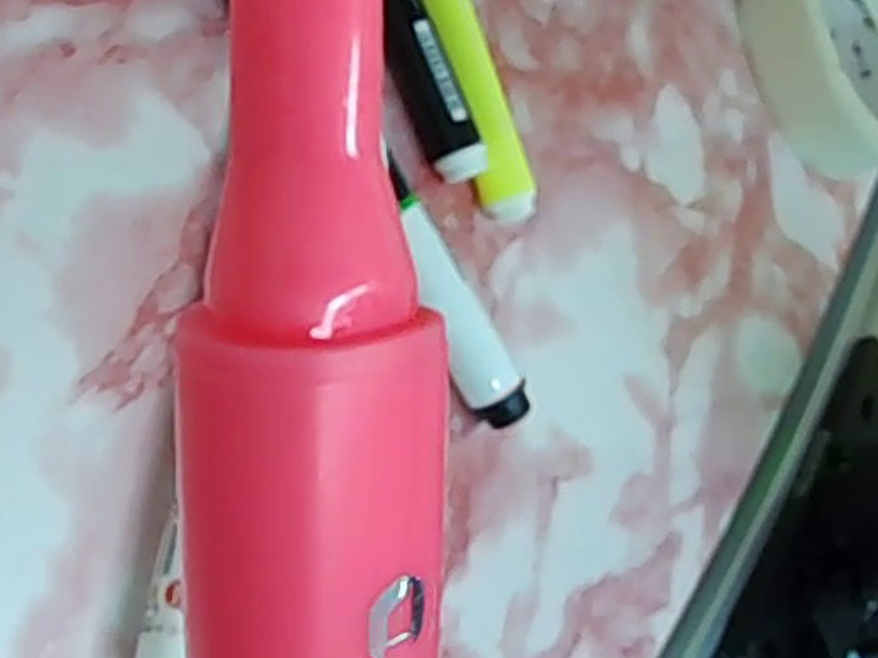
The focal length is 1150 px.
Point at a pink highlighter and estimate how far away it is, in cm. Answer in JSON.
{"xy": [306, 358], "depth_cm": 5.4}
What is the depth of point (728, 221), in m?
0.423
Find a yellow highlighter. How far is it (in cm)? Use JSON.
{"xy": [509, 184], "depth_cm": 32.0}
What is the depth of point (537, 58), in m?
0.374
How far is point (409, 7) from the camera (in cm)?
31.6
